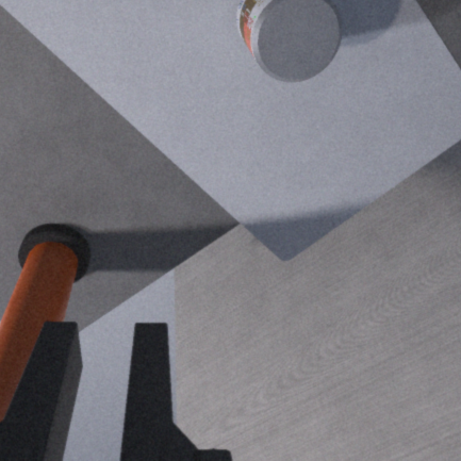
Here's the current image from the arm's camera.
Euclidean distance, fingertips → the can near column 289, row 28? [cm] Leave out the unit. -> 31.9
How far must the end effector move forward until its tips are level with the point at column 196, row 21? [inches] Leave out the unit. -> 16.0
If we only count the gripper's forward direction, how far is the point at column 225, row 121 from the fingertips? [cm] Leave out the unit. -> 40.7
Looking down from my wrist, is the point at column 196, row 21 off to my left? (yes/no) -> no
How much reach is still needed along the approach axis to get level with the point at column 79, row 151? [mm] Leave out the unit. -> 405
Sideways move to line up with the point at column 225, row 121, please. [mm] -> right 72
